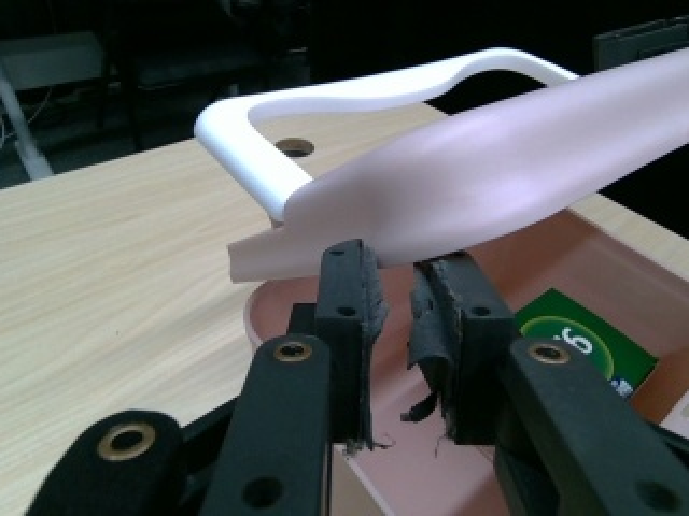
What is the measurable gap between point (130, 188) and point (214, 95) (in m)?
1.714

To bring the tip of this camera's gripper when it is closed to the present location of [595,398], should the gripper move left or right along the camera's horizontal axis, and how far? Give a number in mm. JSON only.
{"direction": "right", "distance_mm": 21}

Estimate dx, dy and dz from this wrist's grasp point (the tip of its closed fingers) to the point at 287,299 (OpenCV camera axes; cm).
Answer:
(-4.1, 1.4, 12.7)

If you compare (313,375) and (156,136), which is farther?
(156,136)

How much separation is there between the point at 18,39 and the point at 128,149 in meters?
0.445

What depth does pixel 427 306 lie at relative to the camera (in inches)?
3.60

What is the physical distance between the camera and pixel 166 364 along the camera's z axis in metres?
0.337

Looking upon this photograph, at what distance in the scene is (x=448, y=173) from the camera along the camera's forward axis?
0.092 m

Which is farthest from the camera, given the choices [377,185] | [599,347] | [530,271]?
[530,271]

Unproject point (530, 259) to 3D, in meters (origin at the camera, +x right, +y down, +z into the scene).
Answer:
(0.132, 0.001, 0.327)

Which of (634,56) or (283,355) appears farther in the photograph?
(634,56)

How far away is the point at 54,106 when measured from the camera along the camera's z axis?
1.841m

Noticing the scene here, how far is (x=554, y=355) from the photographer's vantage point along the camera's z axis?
0.070 meters

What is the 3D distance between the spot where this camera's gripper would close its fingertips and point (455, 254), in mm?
20

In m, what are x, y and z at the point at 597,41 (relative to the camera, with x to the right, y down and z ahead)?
(0.140, -0.120, 0.254)

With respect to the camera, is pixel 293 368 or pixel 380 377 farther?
pixel 380 377

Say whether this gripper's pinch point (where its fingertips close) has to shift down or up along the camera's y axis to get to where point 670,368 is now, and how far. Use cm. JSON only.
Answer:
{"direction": "down", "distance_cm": 5.4}

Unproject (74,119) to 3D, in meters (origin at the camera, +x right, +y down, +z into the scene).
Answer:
(-1.064, -0.548, 1.851)

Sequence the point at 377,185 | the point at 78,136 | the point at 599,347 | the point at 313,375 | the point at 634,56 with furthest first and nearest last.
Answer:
the point at 78,136, the point at 599,347, the point at 634,56, the point at 377,185, the point at 313,375

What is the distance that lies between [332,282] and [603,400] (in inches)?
1.86

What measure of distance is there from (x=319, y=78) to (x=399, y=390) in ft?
4.056

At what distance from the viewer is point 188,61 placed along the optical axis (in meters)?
1.292

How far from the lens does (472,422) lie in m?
0.079

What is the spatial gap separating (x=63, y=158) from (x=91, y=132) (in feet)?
0.644

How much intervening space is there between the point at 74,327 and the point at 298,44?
2.191m

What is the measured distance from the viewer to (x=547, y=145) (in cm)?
9.6

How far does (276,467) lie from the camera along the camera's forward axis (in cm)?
5.0
